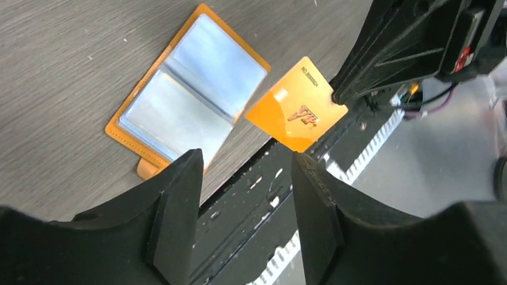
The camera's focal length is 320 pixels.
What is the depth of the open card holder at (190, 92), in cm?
31.4
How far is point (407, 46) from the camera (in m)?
0.218
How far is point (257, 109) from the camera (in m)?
0.205
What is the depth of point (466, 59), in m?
0.219
